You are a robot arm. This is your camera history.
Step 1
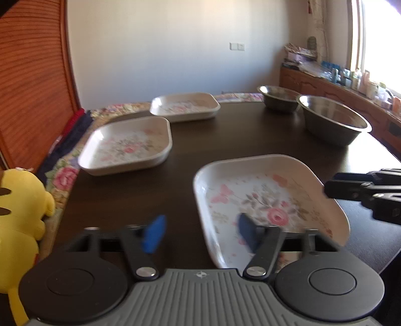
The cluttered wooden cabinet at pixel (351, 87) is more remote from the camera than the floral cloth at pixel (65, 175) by 0.6 meters.
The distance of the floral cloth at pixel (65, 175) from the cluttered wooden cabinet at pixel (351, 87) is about 2.2 meters.
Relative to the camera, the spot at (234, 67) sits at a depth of 1.9 meters.
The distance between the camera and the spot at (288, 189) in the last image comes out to 0.2 meters.
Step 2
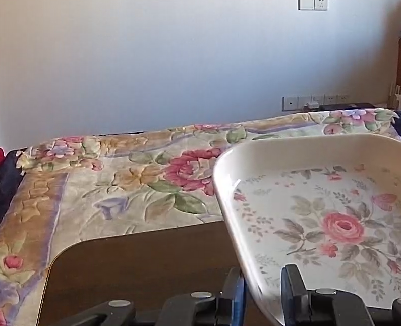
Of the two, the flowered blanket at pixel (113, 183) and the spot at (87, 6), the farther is the spot at (87, 6).
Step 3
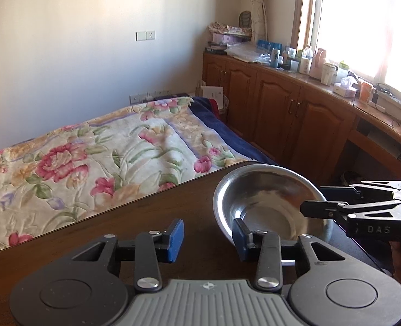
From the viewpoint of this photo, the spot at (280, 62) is 1.3 meters away.
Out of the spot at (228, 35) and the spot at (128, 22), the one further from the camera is the spot at (228, 35).
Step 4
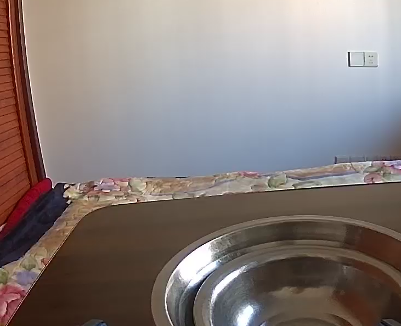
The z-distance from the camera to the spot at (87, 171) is 2.3 meters.
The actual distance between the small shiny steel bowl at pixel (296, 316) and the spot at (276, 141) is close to 2.0 meters.
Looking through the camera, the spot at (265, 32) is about 2.1 meters away.
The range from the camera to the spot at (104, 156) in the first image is 0.3 meters.
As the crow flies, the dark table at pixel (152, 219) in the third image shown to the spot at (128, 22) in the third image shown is 1.8 meters.
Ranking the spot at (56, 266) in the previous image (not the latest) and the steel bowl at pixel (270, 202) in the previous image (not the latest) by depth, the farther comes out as the steel bowl at pixel (270, 202) in the previous image (not the latest).
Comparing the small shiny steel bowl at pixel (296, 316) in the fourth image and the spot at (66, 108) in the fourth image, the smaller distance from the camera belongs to the small shiny steel bowl at pixel (296, 316) in the fourth image.
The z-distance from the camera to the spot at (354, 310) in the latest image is 0.2 meters.
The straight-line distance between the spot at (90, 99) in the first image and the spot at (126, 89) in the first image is 0.5 meters.
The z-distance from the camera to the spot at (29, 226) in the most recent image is 1.1 meters.
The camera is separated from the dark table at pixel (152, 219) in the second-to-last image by 0.2 meters.
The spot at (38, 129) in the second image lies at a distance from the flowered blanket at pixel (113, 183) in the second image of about 1.2 meters.
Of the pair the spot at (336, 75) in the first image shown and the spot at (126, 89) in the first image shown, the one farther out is the spot at (126, 89) in the first image shown.
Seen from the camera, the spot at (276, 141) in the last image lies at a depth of 2.2 meters.
